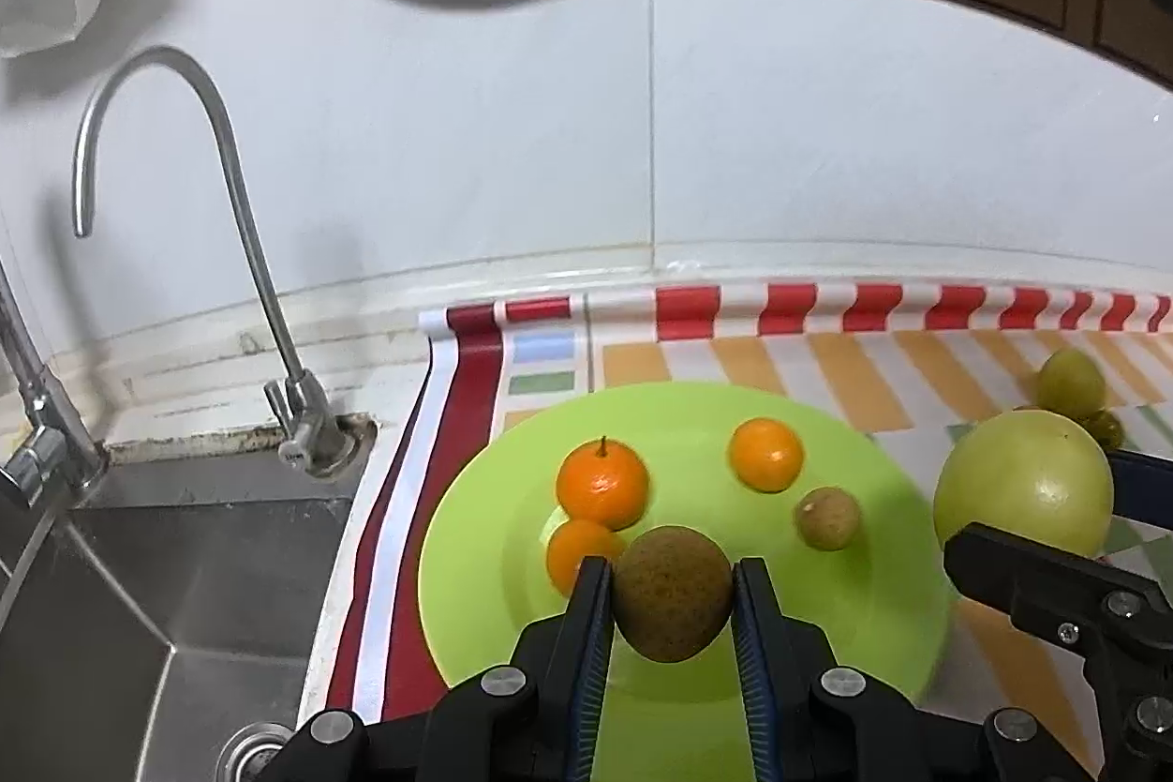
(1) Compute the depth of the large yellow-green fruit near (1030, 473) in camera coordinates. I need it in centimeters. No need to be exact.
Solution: I'd say 11 centimeters.
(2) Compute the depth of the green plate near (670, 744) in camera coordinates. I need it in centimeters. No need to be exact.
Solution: I'd say 17 centimeters.
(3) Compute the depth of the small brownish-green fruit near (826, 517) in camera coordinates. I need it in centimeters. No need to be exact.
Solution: I'd say 23 centimeters.
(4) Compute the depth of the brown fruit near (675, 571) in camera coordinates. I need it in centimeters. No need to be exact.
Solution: I'd say 11 centimeters.
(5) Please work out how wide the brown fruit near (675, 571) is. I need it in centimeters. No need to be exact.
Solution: I'd say 2 centimeters.
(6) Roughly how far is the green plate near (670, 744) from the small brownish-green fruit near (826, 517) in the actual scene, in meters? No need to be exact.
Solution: Looks like 0.11 meters.
